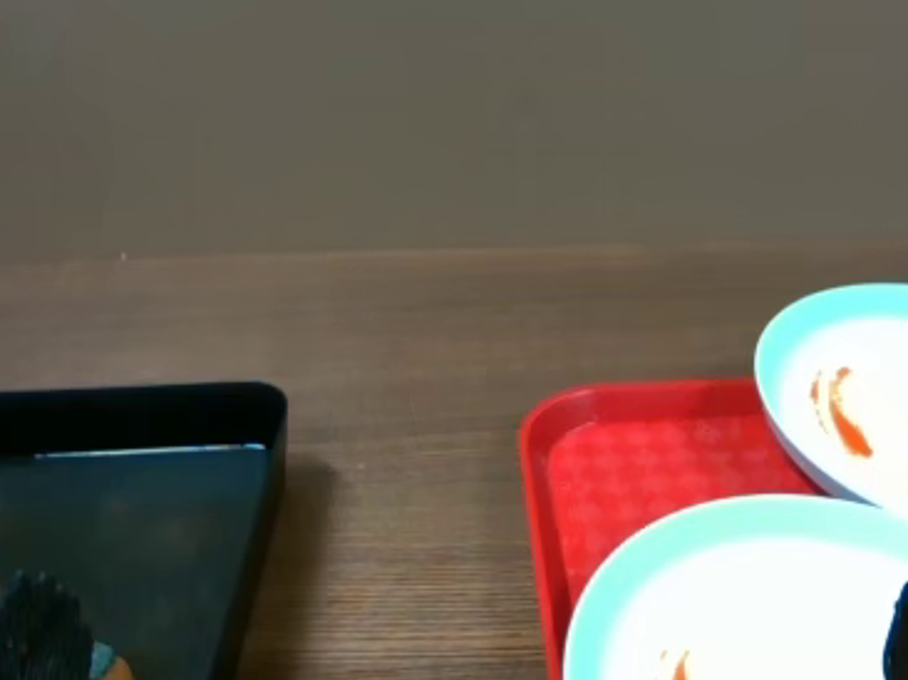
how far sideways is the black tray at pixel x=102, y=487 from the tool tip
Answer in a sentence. Lining my fingers up with the black tray takes a sideways move of 0.18 meters to the left.
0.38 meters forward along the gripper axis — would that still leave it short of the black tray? No
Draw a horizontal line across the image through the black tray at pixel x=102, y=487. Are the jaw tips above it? No.
